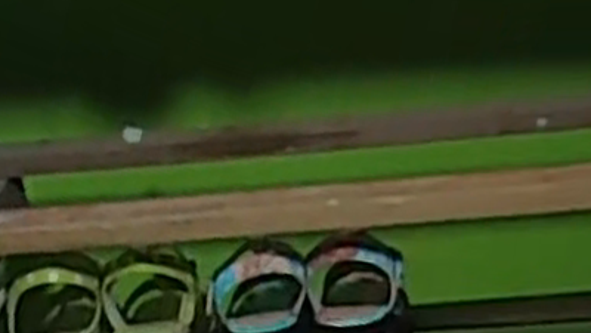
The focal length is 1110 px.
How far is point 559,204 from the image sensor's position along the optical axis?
87.2 centimetres

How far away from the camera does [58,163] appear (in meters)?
1.062

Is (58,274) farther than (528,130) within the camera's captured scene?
No

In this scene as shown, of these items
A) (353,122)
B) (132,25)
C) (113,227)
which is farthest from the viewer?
(132,25)

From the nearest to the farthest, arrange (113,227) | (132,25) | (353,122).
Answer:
(113,227)
(353,122)
(132,25)

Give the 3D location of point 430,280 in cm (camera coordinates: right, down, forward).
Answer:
(13.4, 11.3, 109.3)

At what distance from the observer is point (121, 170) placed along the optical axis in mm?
1080

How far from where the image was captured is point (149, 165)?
106.7cm

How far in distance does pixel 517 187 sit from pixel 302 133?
0.773 ft

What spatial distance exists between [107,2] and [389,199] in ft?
1.505

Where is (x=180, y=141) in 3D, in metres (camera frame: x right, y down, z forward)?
(-0.106, -0.023, 1.032)

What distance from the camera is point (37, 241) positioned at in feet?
2.957

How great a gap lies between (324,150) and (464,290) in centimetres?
21.7

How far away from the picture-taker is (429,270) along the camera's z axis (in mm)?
1078

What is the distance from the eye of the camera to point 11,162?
1081mm

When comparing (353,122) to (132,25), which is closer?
(353,122)

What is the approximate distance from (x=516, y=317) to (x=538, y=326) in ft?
0.077

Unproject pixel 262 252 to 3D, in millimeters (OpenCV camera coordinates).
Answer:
(-28, 72, 930)

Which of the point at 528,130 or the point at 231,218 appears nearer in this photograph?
the point at 231,218

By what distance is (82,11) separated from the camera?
1.214 meters

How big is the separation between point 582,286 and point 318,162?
1.022ft

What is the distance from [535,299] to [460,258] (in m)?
0.115

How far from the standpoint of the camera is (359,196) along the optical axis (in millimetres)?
889
